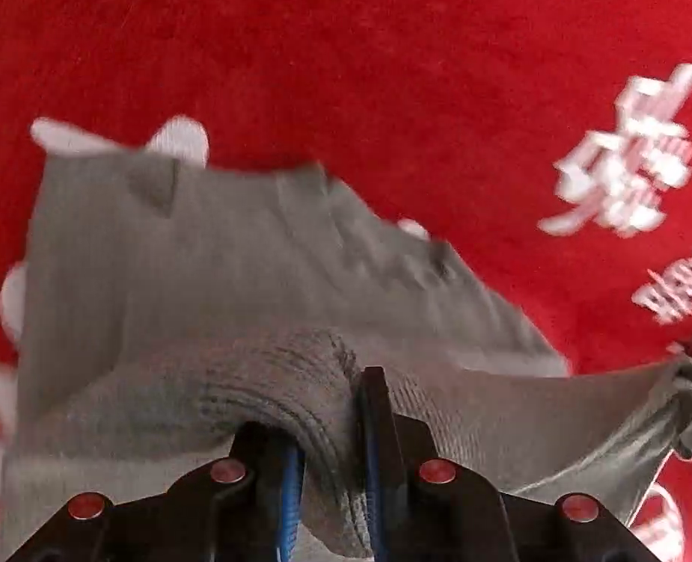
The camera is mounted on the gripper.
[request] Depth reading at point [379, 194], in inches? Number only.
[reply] 14.4
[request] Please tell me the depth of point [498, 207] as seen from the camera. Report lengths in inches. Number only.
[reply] 15.5
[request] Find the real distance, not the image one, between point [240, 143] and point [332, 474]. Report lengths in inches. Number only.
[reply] 10.3
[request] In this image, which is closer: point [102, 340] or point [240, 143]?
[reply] point [102, 340]
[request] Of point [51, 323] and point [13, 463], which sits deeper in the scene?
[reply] point [51, 323]
